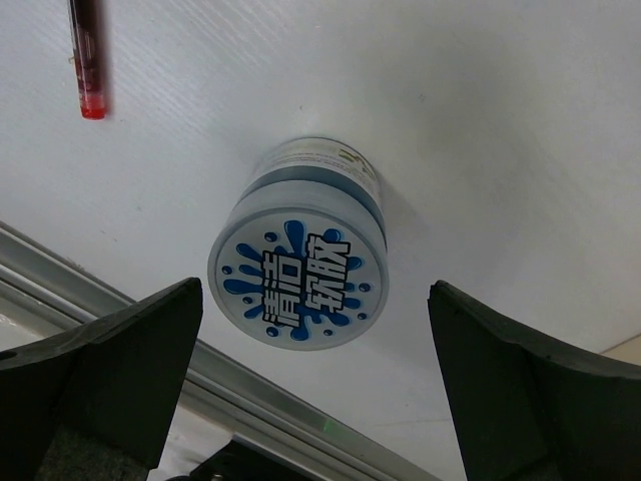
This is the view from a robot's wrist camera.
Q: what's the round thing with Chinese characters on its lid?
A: It's a tub of cleaning gel, going by the label.
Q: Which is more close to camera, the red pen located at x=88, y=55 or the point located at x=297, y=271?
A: point located at x=297, y=271
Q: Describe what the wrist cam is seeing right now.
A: A round tub with a blue splash design and Chinese characters on its lid stands on a whitish surface, between two dark gripper fingers. A pen with a red end lies toward the upper left. A metallic rail or edge runs diagonally across the lower left.
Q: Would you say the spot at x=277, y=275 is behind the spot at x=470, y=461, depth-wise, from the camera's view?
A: yep
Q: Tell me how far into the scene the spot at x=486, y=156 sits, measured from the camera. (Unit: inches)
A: 7.1
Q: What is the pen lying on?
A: the whitish tabletop
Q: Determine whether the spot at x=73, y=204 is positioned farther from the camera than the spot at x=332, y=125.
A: yep
